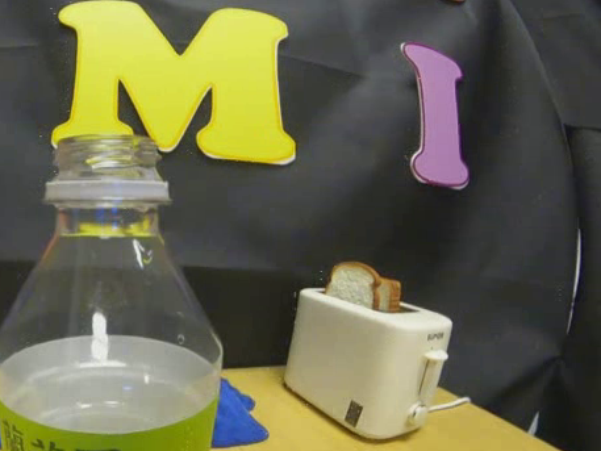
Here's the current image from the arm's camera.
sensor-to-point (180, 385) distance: 7.9 cm.
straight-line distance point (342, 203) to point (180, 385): 57.4 cm.
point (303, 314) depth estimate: 55.6 cm.
